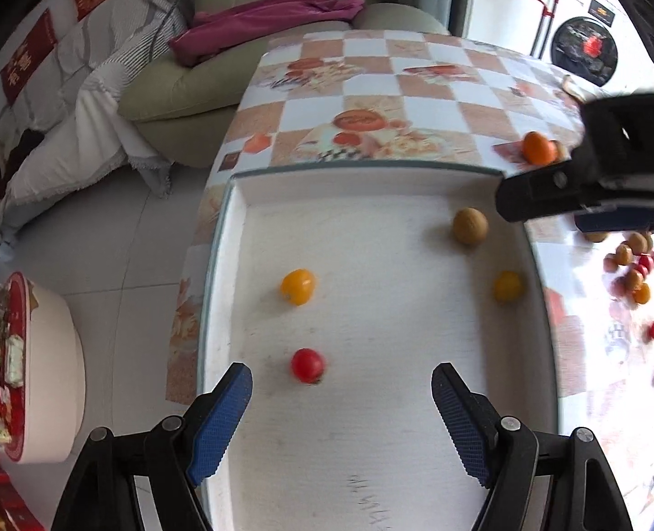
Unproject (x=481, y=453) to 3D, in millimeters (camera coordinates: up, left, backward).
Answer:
(-51, -43, -56)

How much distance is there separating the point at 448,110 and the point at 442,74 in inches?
3.85

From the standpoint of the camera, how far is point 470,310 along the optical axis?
166 millimetres

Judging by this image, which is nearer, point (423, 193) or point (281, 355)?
point (281, 355)

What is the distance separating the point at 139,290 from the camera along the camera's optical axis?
865mm

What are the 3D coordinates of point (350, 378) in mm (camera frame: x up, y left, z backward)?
(-67, -14, -157)

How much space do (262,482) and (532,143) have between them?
35.9cm

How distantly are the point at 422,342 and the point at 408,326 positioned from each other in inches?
0.54

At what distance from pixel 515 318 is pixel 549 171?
0.401ft

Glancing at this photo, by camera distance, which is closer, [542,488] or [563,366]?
[542,488]

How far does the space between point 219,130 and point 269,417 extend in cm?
83.2

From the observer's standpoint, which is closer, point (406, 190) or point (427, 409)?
point (427, 409)

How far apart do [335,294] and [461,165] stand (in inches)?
5.19

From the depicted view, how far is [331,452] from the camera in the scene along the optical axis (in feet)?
0.457

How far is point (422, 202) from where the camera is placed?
205 millimetres

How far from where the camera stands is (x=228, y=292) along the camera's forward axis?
0.602 ft

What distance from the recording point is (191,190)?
1.011m

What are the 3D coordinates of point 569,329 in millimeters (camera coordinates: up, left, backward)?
(-45, -187, -153)

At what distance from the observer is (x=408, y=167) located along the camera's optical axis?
0.614 feet

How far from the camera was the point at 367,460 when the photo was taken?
135mm

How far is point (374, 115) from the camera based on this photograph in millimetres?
258
